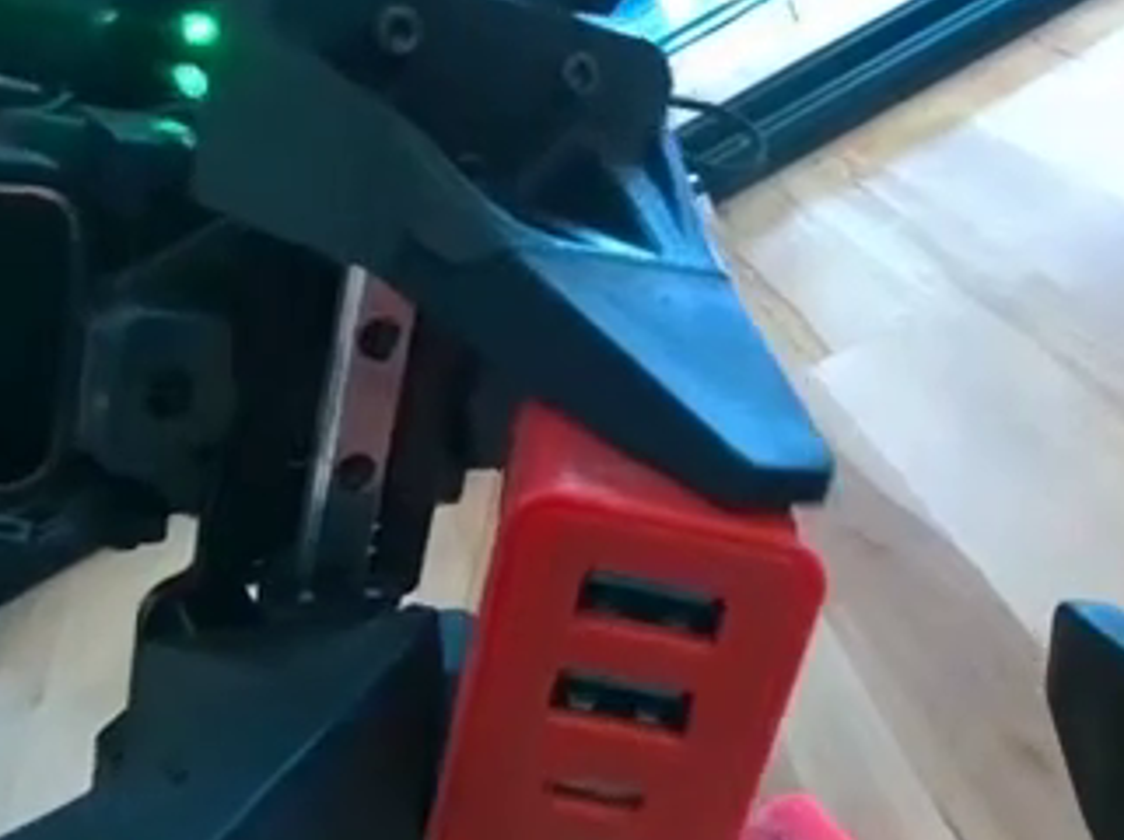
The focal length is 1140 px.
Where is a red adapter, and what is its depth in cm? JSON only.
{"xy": [653, 589], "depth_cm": 9.2}
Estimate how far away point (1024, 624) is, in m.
0.30
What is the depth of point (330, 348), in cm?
15.2
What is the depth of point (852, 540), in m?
0.35
